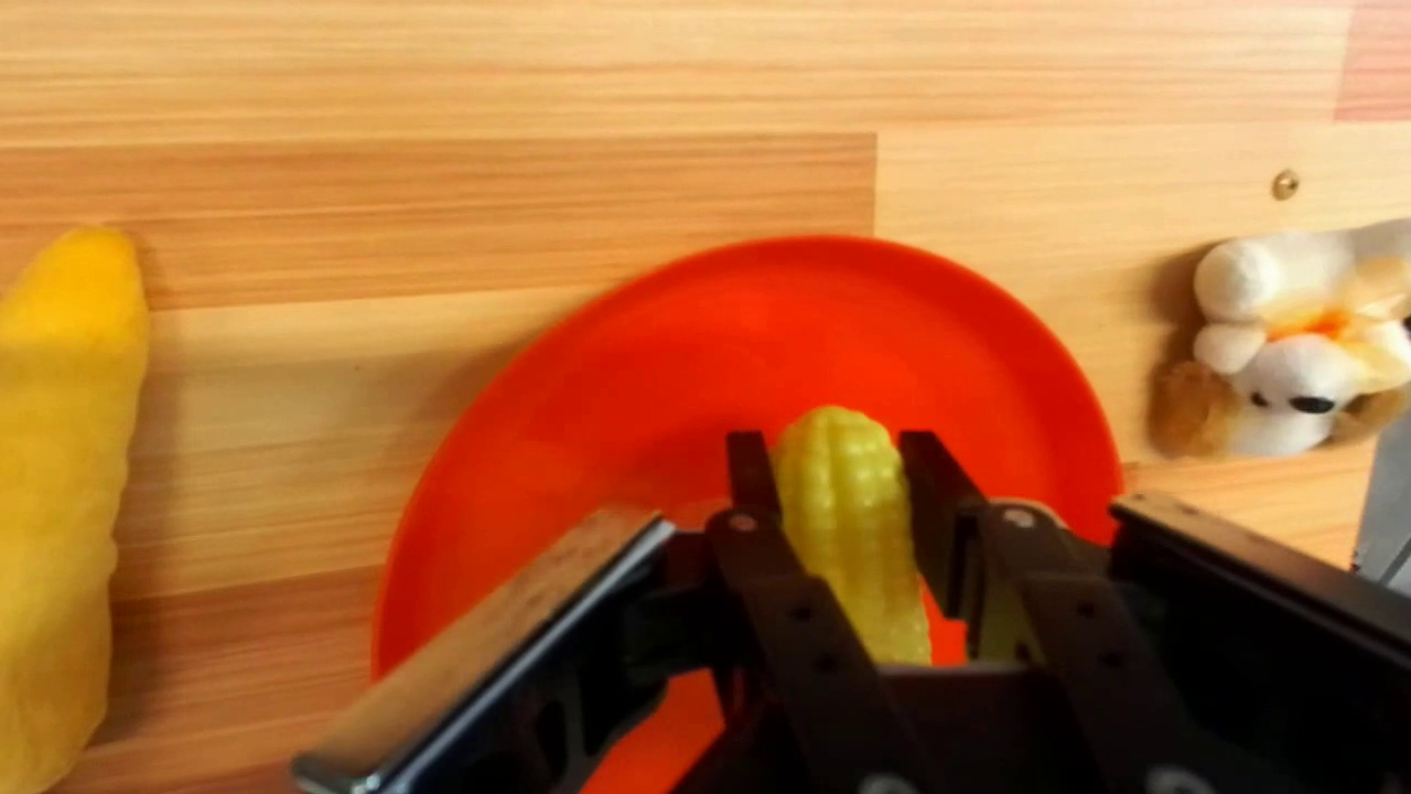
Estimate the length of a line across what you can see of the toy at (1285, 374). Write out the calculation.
True size: about 6.1 cm
Opposite edges: (1285, 233), (1285, 455)
Size in pixels = 455 - 233 = 222 px
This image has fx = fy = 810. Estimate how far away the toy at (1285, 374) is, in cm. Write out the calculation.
Depth = focal length * true size / size in pixels = 810 * 6.1 / 222 = 22.3 cm
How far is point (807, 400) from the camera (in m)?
0.206
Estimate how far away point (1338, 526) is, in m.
0.276
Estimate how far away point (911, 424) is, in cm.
21.5
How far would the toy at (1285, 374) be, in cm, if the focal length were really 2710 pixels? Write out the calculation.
Depth = focal length * true size / size in pixels = 2710 * 6.1 / 222 = 74.5 cm
